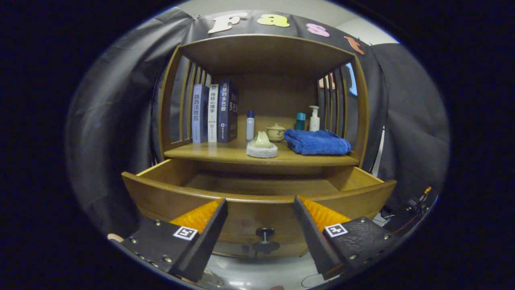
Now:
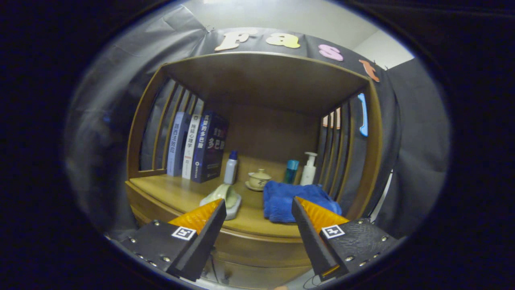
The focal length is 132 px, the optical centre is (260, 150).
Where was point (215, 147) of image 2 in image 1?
[233, 110]
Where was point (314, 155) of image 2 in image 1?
[316, 108]
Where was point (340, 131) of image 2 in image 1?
[336, 91]
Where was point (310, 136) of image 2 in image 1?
[310, 94]
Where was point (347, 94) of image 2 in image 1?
[337, 63]
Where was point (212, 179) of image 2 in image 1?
[234, 139]
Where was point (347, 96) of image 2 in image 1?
[337, 64]
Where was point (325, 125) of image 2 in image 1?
[321, 86]
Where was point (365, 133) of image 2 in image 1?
[355, 94]
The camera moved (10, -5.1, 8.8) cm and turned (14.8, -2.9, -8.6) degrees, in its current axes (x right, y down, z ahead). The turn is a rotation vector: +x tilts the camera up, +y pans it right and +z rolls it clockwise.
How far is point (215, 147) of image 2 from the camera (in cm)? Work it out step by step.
In image 1: (233, 110)
Lens distortion: too large to triangulate
Depth ≈ 47.3 cm
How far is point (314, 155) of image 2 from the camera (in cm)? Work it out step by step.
In image 1: (316, 108)
Lens distortion: too large to triangulate
Depth ≈ 44.6 cm
